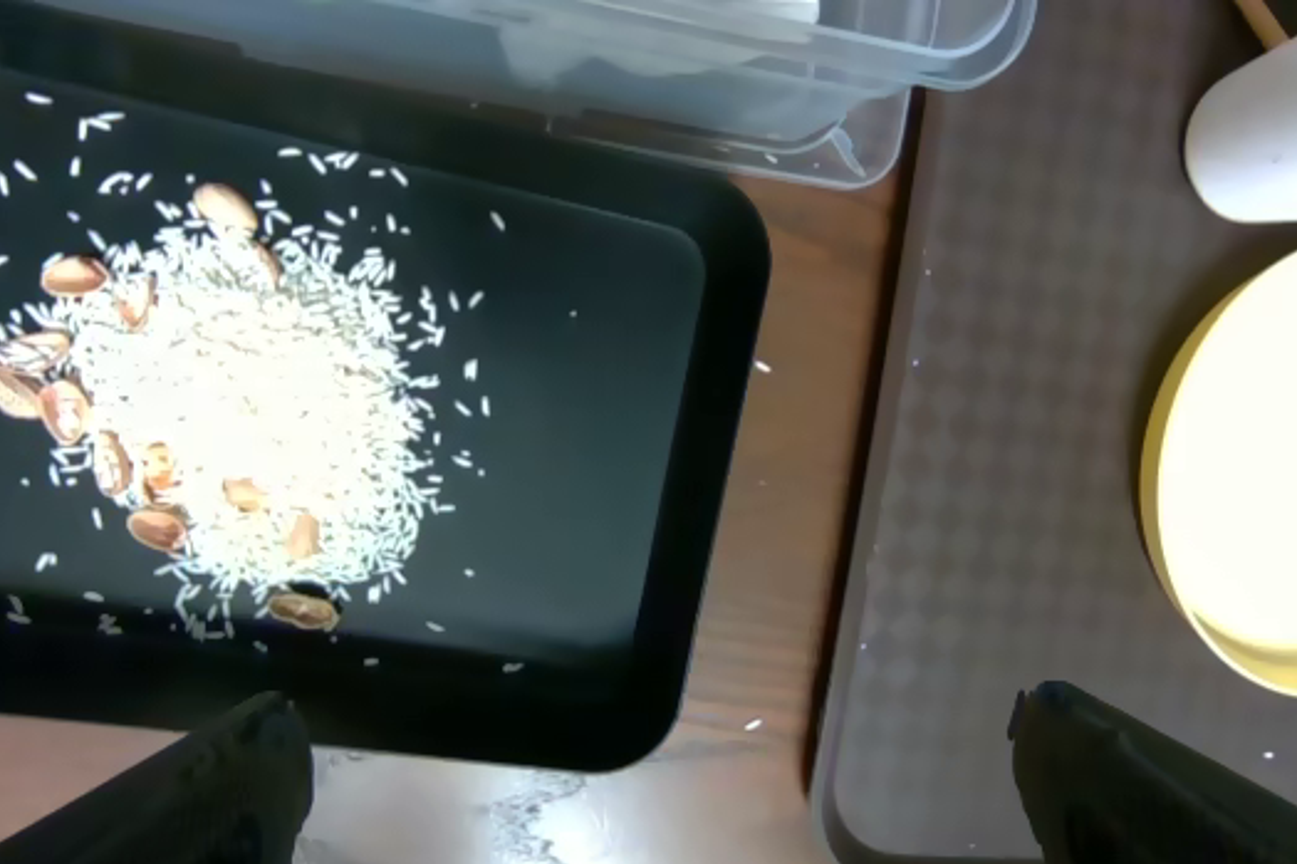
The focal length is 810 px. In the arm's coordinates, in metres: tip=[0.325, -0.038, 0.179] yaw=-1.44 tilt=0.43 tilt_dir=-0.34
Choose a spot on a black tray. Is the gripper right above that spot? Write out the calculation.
Black tray: pixel (600, 496)
Where the gripper would land: (541, 503)
Error right in the picture ≈ 0.020 m
Error up in the picture ≈ 0.002 m
Picture right, in the arm's axes = (cos(yaw), sin(yaw)) = (cos(-1.44), sin(-1.44)) = (0.130, -0.991)
Picture up, in the arm's axes = (-sin(yaw), cos(yaw)) = (0.991, 0.130)
Move = error right × picture right + error up × picture up = 0.020 × (0.130, -0.991) + 0.002 × (0.991, 0.130) = (0.005, -0.020) m
Target = tip + move = (0.325, -0.038) + (0.005, -0.020) = (0.330, -0.058) m
Length of the move = √(0.005² + (-0.020)²) = 0.021 m
Lined up (within 0.02 m)? 0.021 ≥ 0.02, so no
